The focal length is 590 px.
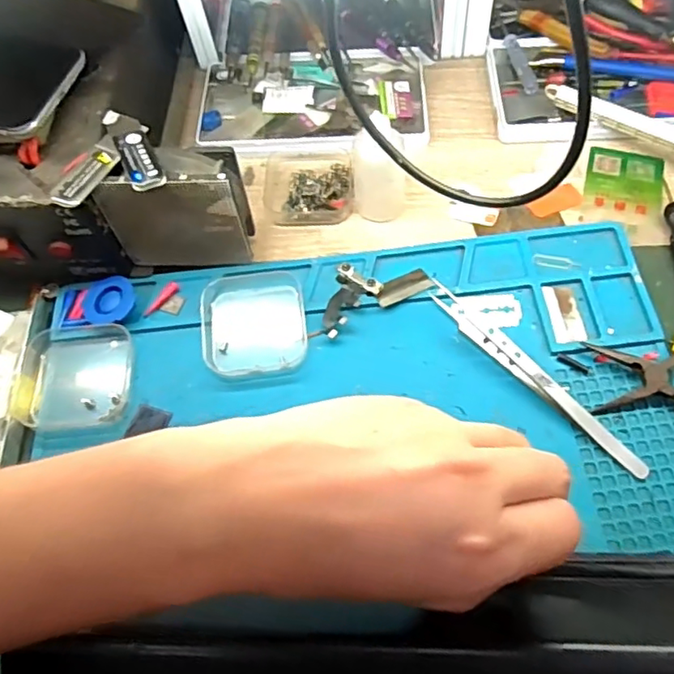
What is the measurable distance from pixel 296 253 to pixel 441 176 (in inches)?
4.88

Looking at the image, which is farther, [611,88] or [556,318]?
[611,88]

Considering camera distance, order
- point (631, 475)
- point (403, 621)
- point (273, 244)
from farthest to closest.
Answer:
point (273, 244) > point (631, 475) > point (403, 621)

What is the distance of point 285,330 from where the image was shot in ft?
1.21

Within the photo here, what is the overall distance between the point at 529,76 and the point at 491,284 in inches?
7.44

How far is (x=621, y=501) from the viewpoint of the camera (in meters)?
0.32

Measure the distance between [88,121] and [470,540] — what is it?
1.052 ft

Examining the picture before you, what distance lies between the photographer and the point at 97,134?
0.35 meters

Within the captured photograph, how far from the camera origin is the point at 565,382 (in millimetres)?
345

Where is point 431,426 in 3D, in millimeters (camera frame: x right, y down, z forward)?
(34, 32, 213)

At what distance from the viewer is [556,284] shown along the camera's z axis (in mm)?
371

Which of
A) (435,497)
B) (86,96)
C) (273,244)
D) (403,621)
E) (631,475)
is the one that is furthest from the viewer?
(273,244)

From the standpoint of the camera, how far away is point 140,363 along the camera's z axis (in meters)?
0.37

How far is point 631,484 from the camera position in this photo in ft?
1.04

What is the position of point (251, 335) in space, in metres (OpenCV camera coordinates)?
(-0.053, -0.002, 0.370)

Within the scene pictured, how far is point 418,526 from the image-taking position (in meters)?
0.19

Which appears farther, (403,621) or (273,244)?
(273,244)

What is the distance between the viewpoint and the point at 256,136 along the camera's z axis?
0.46 meters

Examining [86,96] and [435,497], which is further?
[86,96]

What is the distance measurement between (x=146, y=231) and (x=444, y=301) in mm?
193

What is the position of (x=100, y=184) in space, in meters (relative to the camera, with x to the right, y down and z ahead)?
(-0.131, -0.085, 0.327)

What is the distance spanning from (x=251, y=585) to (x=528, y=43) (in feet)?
1.49

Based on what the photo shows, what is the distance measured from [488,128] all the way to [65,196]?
0.30m
